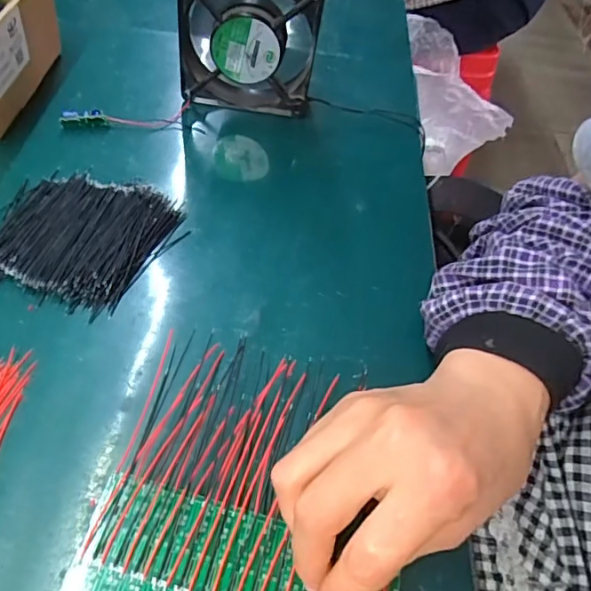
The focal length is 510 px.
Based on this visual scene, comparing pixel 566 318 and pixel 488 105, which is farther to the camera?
pixel 488 105

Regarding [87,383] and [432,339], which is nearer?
[87,383]

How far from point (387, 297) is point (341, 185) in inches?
4.80

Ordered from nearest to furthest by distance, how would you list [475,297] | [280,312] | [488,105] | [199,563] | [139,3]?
[199,563] < [475,297] < [280,312] < [139,3] < [488,105]

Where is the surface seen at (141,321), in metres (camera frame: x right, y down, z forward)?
(-0.104, 0.017, 0.337)

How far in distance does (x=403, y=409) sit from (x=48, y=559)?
18.9cm

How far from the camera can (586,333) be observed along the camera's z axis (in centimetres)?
28.7

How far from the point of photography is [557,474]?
33.5 cm

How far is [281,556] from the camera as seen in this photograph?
0.253 meters

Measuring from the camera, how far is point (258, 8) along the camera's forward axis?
1.358 feet

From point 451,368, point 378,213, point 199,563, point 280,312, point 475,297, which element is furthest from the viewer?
point 378,213

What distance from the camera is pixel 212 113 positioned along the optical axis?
1.599 feet

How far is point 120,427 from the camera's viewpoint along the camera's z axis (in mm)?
291

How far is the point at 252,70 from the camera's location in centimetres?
44.7

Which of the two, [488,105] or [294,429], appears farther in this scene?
[488,105]

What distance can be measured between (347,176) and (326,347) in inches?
6.93

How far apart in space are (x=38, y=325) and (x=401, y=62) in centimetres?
49.4

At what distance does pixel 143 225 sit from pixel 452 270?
220 mm

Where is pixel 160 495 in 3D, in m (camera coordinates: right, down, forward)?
(-0.070, 0.102, 0.261)

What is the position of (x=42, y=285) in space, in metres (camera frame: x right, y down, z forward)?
(-0.172, -0.007, 0.329)

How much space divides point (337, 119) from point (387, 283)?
0.190 metres

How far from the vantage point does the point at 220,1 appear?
1.342 ft

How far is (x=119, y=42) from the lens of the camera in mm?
521
